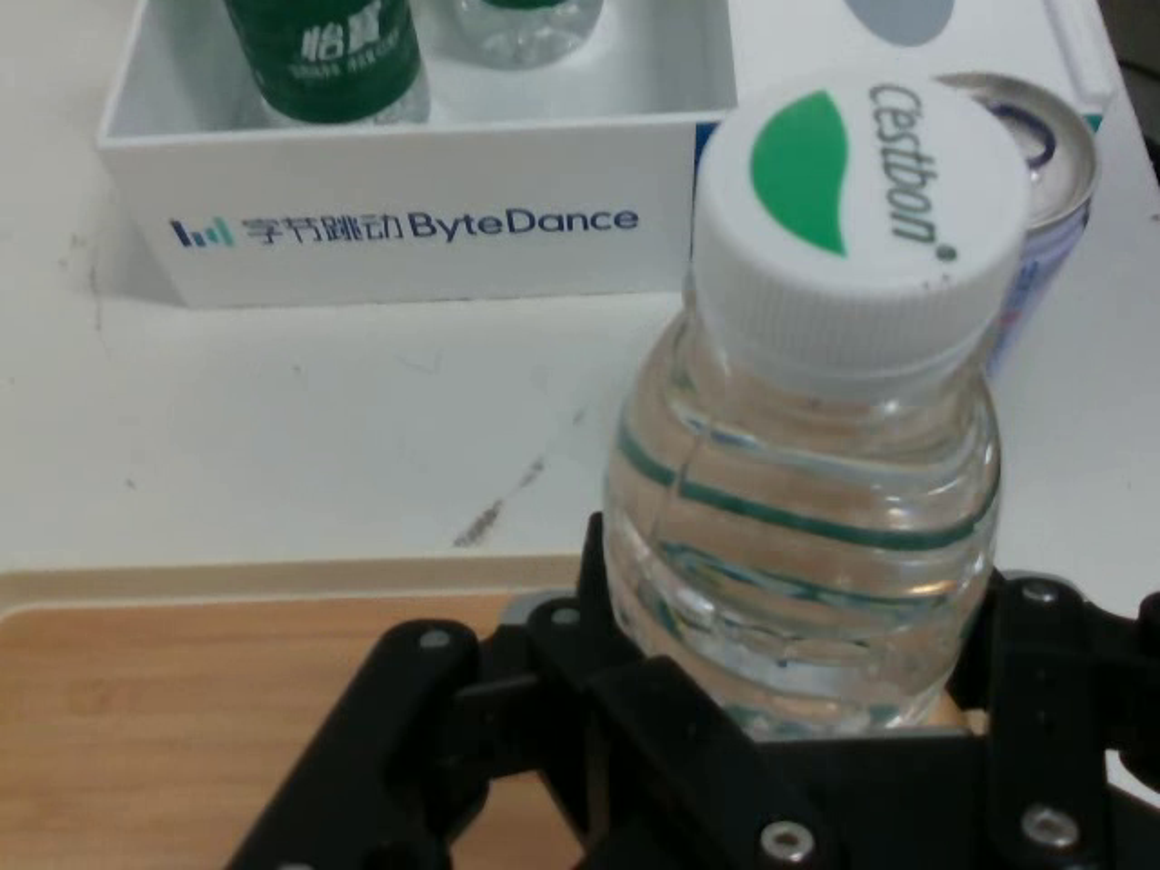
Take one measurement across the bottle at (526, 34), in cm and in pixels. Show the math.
Real size ≈ 5.0 cm
Edge pixels: (464, 34), (589, 34)
Apparent size = 589 - 464 = 125 px
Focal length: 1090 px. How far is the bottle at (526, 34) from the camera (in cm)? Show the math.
Distance = focal length · real size / apparent size = 1090 · 5.0 / 125 = 43.6 cm
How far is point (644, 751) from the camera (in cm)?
10.7
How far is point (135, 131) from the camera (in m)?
0.35
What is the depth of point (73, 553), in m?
0.34
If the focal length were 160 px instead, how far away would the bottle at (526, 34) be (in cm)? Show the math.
Distance = focal length · real size / apparent size = 160 · 5.0 / 125 = 6.4 cm
